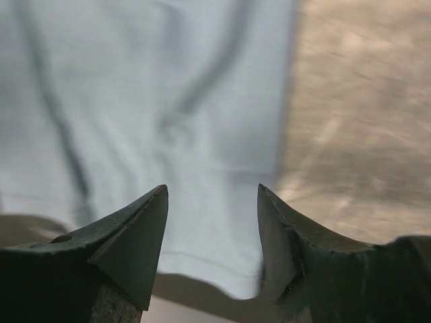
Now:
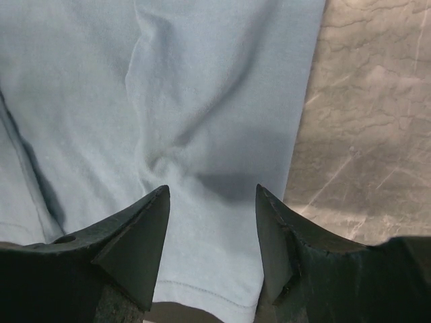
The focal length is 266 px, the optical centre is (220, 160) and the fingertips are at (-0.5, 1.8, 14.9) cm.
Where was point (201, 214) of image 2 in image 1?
[205, 184]
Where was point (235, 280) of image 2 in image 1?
[237, 249]
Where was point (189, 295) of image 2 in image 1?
[195, 266]
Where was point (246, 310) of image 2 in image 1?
[248, 280]
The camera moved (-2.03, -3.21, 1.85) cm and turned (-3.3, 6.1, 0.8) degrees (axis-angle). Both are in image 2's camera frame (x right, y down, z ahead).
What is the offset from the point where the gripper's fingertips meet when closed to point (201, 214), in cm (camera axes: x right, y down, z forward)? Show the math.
Same point in image 1: (205, 184)
Lens distortion: small
Without the rotation = (205, 184) rotated by (3.3, -6.1, -0.8) degrees = (177, 169)
Disparity in y = 169 − 214 = -45 px
Pixels from centre = 169 − 160 = 9 px
Depth = (focal length × move down − pixels from centre × move ahead) ÷ disparity = (266 × (-3.21) − 9 × 1.85) ÷ (-45) = (-853.86 − 16.65) ÷ (-45) = -870.51 ÷ (-45) = 19.3 cm
Right of the camera = (x − centre x) × depth ÷ focal length = (201 − 220) × 19.3 ÷ 266 = -1.4 cm
Down from the camera = (y − centre y) × depth ÷ focal length = (214 − 160) × 19.3 ÷ 266 = 3.9 cm
Offset = (right, down, depth) − fingertips = (-1.4, 3.9, 19.3) − (-0.5, 1.8, 14.9) = (-0.9, 2.1, 4.4) cm
Would the fingertips close on that exact spot? no
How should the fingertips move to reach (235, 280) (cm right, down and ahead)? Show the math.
Same point in image 1: (237, 249)
Lens distortion: small
Without the rotation = (237, 249) rotated by (3.3, -6.1, -0.8) degrees = (210, 232)
Disparity in y = 232 − 280 = -48 px
Pixels from centre = 232 − 160 = 72 px
Depth = (focal length × move down − pixels from centre × move ahead) ÷ disparity = (266 × (-3.21) − 72 × 1.85) ÷ (-48) = (-853.86 − 133.2) ÷ (-48) = -987.06 ÷ (-48) = 20.6 cm
Right of the camera = (x − centre x) × depth ÷ focal length = (235 − 220) × 20.6 ÷ 266 = 1.2 cm
Down from the camera = (y − centre y) × depth ÷ focal length = (280 − 160) × 20.6 ÷ 266 = 9.3 cm
Offset = (right, down, depth) − fingertips = (1.2, 9.3, 20.6) − (-0.5, 1.8, 14.9) = (1.7, 7.5, 5.7) cm
Would the fingertips close on that exact spot? no
